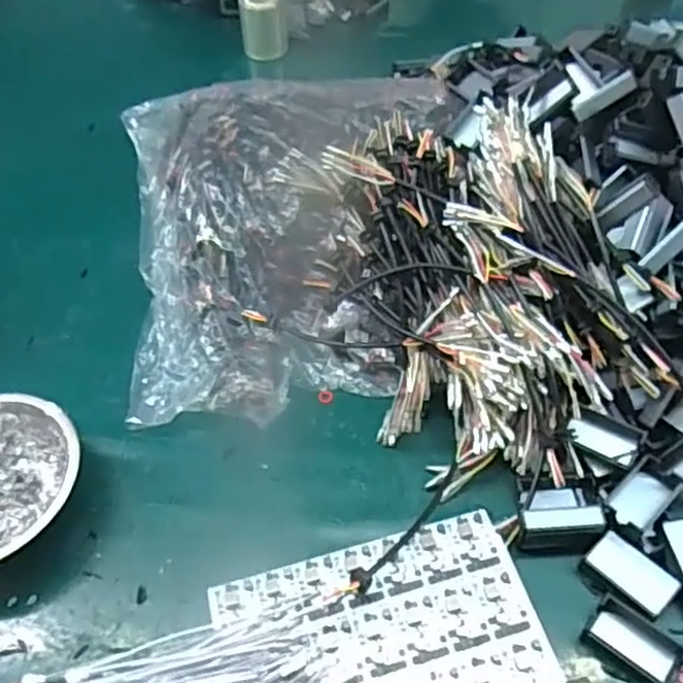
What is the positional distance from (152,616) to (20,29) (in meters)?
0.77

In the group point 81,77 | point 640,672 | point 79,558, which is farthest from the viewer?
point 81,77

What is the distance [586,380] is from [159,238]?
0.37 m

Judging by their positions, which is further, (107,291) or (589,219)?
(107,291)

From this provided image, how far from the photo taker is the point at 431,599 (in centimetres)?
40.8

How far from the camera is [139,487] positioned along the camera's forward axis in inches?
19.25

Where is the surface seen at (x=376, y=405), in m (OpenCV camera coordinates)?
(0.027, 0.049, 0.536)

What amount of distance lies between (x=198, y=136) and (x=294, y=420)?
0.27m

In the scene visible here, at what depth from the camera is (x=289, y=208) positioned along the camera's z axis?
56.5cm

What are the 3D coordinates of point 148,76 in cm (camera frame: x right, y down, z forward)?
(-23.0, -31.5, 83.9)

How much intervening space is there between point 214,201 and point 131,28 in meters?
0.46

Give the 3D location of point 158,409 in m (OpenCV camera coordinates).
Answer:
(-0.136, 0.051, 0.523)

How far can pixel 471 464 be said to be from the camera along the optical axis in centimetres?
47.2

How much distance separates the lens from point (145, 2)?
922 mm

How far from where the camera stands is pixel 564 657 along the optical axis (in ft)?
1.35

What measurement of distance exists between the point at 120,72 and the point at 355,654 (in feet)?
2.35

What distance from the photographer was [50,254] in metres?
0.63

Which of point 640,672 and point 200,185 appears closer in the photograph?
point 640,672

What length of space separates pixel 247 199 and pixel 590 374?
0.30m

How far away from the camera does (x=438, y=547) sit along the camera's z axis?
0.43 metres

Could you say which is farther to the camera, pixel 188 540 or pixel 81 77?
pixel 81 77

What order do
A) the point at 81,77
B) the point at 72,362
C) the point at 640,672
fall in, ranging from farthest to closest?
1. the point at 81,77
2. the point at 72,362
3. the point at 640,672

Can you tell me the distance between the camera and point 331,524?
1.552 ft
